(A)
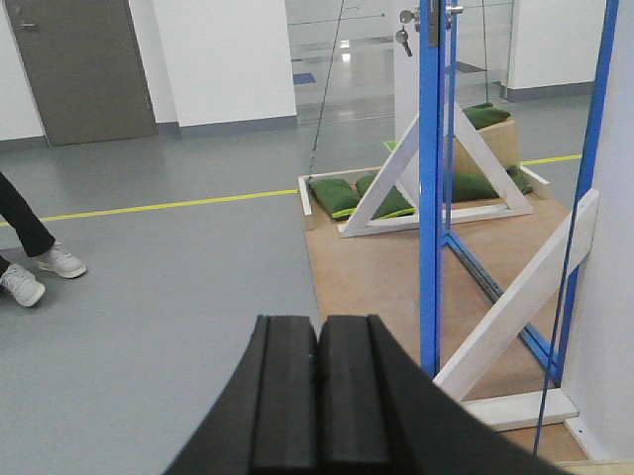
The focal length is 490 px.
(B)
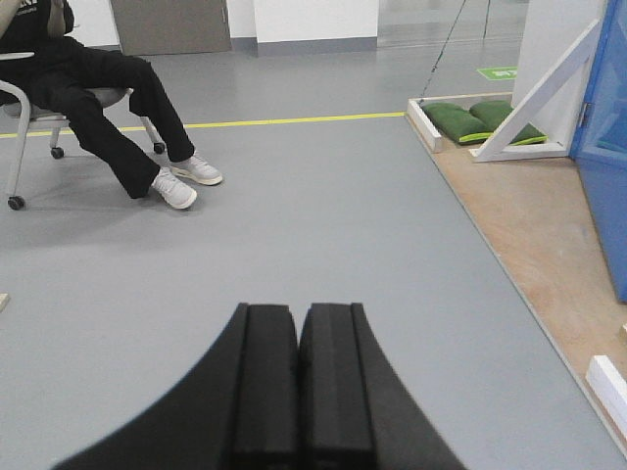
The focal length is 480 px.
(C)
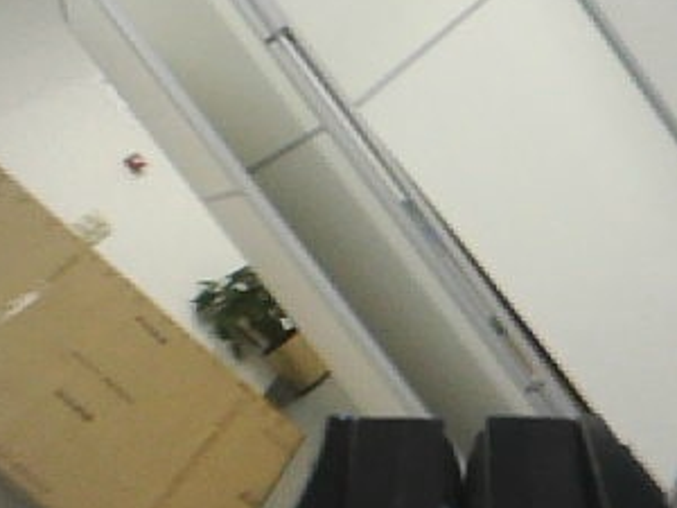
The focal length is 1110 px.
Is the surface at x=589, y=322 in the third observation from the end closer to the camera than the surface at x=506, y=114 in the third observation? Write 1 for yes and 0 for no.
1

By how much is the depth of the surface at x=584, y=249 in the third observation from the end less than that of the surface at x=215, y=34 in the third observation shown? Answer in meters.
1.22 metres

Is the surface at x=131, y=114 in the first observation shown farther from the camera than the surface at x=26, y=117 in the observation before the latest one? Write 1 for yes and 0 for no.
1

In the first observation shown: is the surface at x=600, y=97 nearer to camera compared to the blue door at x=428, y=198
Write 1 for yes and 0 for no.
1

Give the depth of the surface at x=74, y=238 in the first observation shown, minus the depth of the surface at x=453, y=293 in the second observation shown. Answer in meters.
1.07 metres

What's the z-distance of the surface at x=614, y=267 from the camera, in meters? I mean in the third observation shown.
2.49 metres

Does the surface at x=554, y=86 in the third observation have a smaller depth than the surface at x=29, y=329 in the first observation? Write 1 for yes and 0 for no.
0

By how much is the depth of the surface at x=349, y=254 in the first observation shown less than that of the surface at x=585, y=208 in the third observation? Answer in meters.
0.42 metres

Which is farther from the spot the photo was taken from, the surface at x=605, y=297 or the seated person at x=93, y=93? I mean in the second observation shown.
the seated person at x=93, y=93

